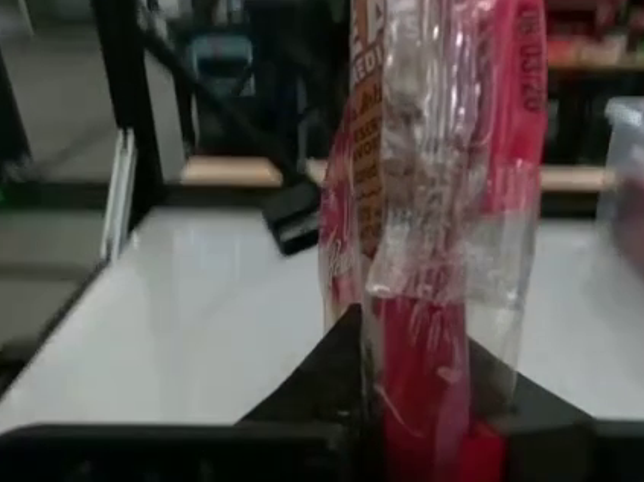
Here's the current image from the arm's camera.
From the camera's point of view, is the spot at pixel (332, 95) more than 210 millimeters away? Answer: yes
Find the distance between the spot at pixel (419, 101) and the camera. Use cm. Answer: 6.7 centimeters
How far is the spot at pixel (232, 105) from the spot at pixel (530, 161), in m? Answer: 0.532 meters
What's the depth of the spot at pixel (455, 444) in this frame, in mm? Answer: 62 millimeters
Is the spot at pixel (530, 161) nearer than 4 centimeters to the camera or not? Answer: no
